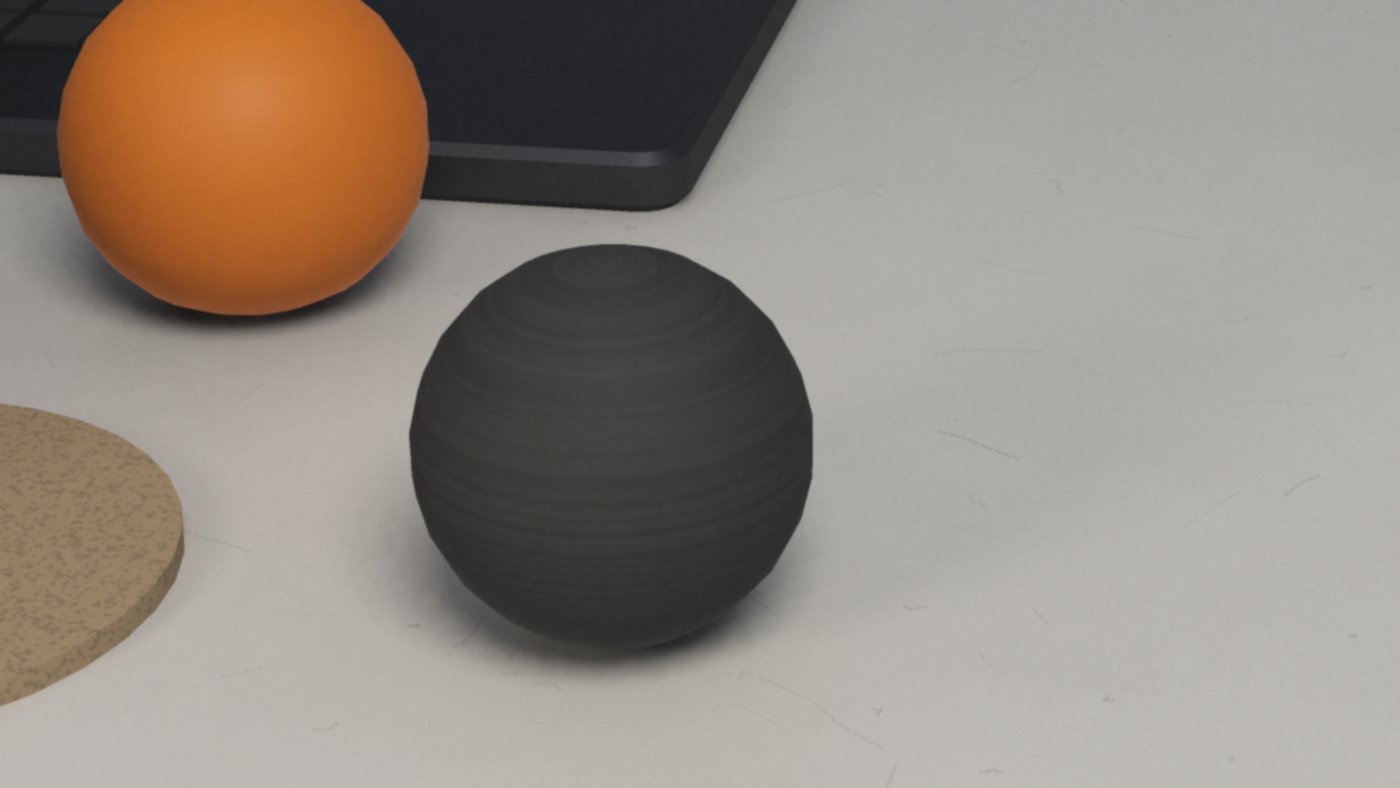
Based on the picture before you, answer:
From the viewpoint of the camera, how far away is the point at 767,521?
0.43 metres

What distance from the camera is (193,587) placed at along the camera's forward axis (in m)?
0.47

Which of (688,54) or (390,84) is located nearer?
(390,84)

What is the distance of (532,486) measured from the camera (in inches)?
16.60

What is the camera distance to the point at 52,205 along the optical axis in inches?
24.00

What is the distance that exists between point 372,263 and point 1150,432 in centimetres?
13.8

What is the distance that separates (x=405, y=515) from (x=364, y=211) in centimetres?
7.0

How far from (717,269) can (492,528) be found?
0.515 feet

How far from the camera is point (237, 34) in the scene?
53.0 centimetres

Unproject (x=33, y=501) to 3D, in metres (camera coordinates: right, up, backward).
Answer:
(-0.102, -0.016, -0.489)

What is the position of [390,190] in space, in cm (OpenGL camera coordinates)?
(-5.3, 3.5, -54.2)

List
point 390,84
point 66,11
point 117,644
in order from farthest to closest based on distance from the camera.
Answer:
point 66,11
point 390,84
point 117,644

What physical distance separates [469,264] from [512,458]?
0.529 ft

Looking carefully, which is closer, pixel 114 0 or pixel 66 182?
pixel 66 182

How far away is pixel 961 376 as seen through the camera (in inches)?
20.96

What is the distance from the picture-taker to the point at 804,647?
45.2 centimetres

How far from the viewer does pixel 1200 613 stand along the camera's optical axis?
0.46 m

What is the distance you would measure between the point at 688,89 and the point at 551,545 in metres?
0.22

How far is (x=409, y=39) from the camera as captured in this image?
2.152 ft

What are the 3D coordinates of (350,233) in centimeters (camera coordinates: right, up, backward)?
(-5.9, 2.7, -53.9)

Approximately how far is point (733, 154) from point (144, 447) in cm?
15.8

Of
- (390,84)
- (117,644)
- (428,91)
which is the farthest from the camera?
(428,91)

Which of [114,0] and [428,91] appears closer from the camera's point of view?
[428,91]
